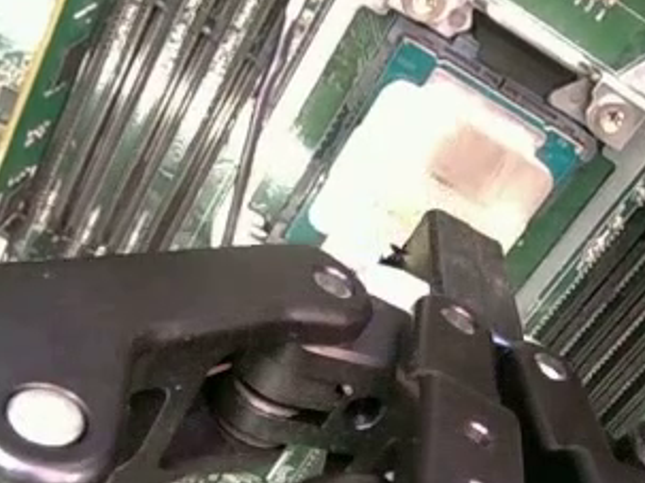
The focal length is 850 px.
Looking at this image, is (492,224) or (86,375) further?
(492,224)

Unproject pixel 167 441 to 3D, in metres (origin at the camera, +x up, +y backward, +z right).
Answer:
(-0.024, -0.101, -0.018)

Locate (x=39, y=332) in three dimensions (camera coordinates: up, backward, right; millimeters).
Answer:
(-8, -78, -26)

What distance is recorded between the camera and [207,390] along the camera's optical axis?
110 millimetres

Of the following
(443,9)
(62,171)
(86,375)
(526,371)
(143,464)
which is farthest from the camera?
(62,171)

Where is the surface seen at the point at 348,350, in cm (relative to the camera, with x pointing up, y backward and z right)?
(-1.4, -10.9, 0.3)

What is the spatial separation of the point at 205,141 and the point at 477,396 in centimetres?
10.8

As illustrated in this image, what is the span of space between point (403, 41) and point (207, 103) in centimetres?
4.4

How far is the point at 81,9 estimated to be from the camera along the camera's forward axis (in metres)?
0.161

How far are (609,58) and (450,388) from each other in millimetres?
106

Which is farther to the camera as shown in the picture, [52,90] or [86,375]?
[52,90]

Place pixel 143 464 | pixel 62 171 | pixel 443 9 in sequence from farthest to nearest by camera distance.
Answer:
pixel 62 171
pixel 443 9
pixel 143 464

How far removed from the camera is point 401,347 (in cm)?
11.4

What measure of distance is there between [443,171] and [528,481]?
8.9 cm

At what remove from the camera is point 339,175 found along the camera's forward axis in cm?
18.3

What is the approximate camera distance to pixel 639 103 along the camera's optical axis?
17.4cm

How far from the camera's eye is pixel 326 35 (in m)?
0.178

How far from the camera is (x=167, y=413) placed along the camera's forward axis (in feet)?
0.321

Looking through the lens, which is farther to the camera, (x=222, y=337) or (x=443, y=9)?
(x=443, y=9)

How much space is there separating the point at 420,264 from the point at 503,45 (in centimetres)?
5.4

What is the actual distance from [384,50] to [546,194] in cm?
4.6

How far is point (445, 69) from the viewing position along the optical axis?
174 mm

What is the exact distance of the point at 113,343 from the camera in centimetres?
8.2
